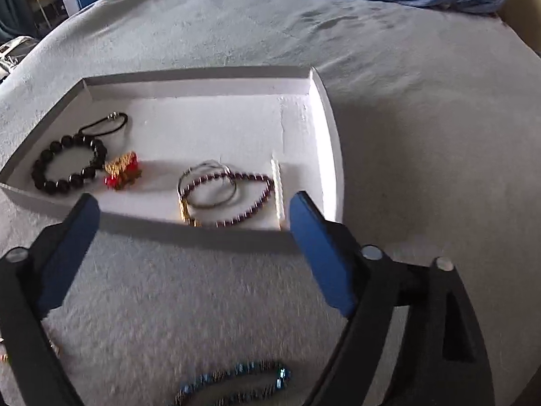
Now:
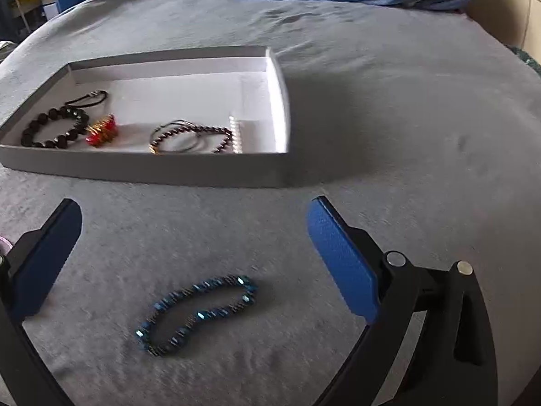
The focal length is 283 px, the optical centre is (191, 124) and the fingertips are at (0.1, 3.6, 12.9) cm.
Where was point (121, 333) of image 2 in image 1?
out of view
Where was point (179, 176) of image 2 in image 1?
[212, 238]
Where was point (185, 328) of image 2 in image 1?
out of view
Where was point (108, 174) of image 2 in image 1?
[130, 230]
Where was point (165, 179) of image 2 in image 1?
[196, 241]
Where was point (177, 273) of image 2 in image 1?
[207, 354]
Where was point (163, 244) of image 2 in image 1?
[193, 319]
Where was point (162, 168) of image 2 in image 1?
[192, 227]
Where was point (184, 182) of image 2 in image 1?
[217, 245]
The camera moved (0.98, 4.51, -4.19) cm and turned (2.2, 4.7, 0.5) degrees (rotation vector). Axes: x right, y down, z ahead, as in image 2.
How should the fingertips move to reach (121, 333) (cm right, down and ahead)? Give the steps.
Match in image 1: out of view, so can't triangulate
Depth ≈ 13.0 cm
Right of the camera ≈ -4.2 cm
Down from the camera ≈ 12.4 cm
From the fingertips = (right, down, depth) - fingertips = (-4.2, 12.4, 13.0) - (0.1, 3.6, 12.9) = (-4.3, 8.8, 0.1) cm
If I closed now, would that point be between the fingertips? no
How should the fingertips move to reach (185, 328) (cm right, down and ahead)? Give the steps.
Match in image 1: out of view, so can't triangulate
Depth ≈ 13.0 cm
Right of the camera ≈ -0.3 cm
Down from the camera ≈ 11.6 cm
From the fingertips = (right, down, depth) - fingertips = (-0.3, 11.6, 13.0) - (0.1, 3.6, 12.9) = (-0.4, 8.0, 0.1) cm
If I closed now, would that point be between the fingertips? no
